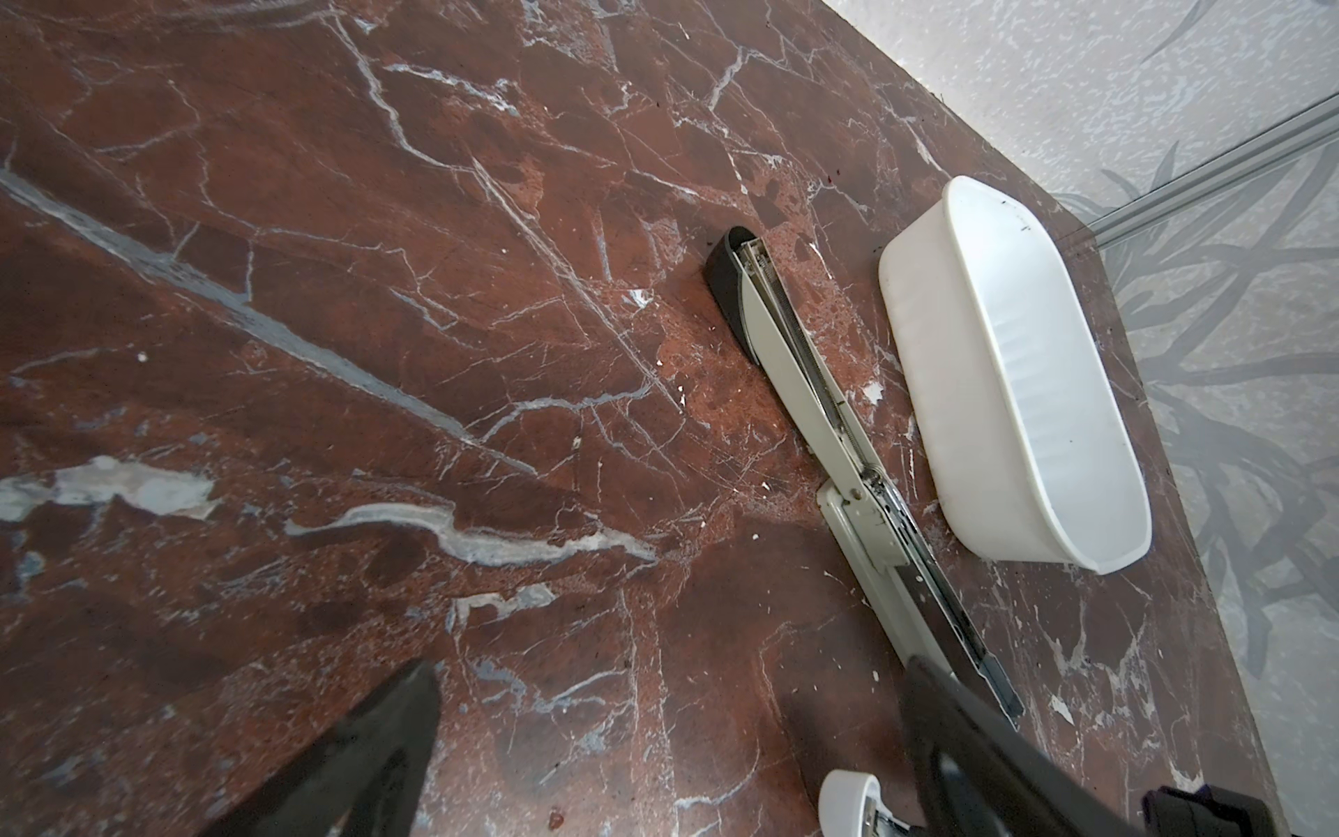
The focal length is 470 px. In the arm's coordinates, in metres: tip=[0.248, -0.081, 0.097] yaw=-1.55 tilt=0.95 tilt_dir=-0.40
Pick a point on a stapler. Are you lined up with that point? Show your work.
Stapler: at (789, 364)
Spot straight below the gripper: (535, 655)
Error right in the picture ≈ 0.112 m
Error up in the picture ≈ 0.124 m
Picture right, in the arm's axes = (cos(yaw), sin(yaw)) = (cos(-1.55), sin(-1.55)) = (0.021, -1.000)
Picture up, in the arm's axes = (-sin(yaw), cos(yaw)) = (1.000, 0.021)
Move = error right · picture right + error up · picture up = 0.112 · (0.021, -1.000) + 0.124 · (1.000, 0.021) = (0.126, -0.109) m
New position = tip + move = (0.248, -0.081) + (0.126, -0.109) = (0.374, -0.190) m
Distance to move = √(0.126² + (-0.109)²) = 0.167 m
Lined up (within 0.02 m)? 0.167 ≥ 0.02, so no
